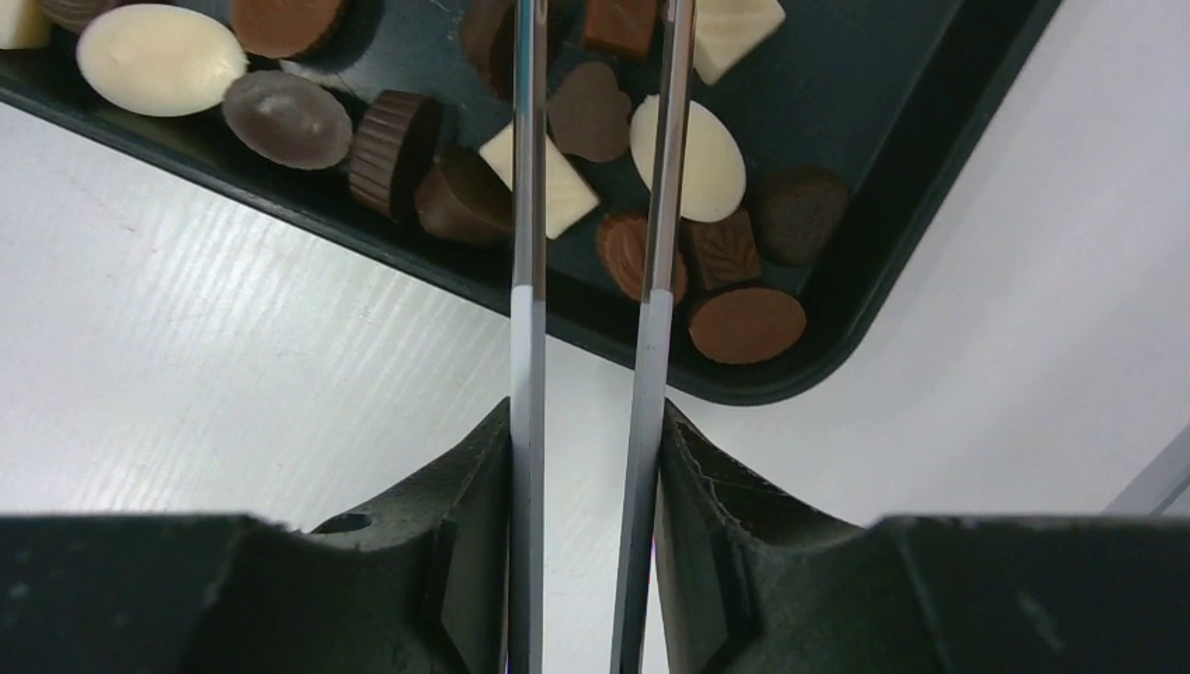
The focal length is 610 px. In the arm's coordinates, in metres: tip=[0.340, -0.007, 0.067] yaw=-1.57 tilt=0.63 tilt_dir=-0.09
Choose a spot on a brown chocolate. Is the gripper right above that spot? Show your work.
Brown chocolate: pixel (799, 197)
Going straight down, the gripper lands at: (577, 344)
Offset right in the picture ≈ 0.066 m
Offset up in the picture ≈ 0.049 m
Picture right, in the arm's axes = (cos(yaw), sin(yaw)) = (cos(-1.57), sin(-1.57)) = (0.001, -1.000)
Picture up, in the arm's axes = (-sin(yaw), cos(yaw)) = (1.000, 0.001)
Move = offset right × picture right + offset up × picture up = 0.066 × (0.001, -1.000) + 0.049 × (1.000, 0.001) = (0.049, -0.066) m
Target = tip + move = (0.340, -0.007) + (0.049, -0.066) = (0.389, -0.073) m
Distance to move = √(0.049² + (-0.066)²) = 0.082 m
Lined up (within 0.02 m)? 0.082 ≥ 0.02, so no
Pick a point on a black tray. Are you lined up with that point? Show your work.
Black tray: pixel (865, 94)
Going straight down, the gripper lands at: (577, 344)
Offset right in the picture ≈ 0.090 m
Offset up in the picture ≈ 0.079 m
Picture right, in the arm's axes = (cos(yaw), sin(yaw)) = (cos(-1.57), sin(-1.57)) = (0.001, -1.000)
Picture up, in the arm's axes = (-sin(yaw), cos(yaw)) = (1.000, 0.001)
Move = offset right × picture right + offset up × picture up = 0.090 × (0.001, -1.000) + 0.079 × (1.000, 0.001) = (0.079, -0.090) m
Target = tip + move = (0.340, -0.007) + (0.079, -0.090) = (0.419, -0.097) m
Distance to move = √(0.079² + (-0.090)²) = 0.120 m
Lined up (within 0.02 m)? 0.120 ≥ 0.02, so no
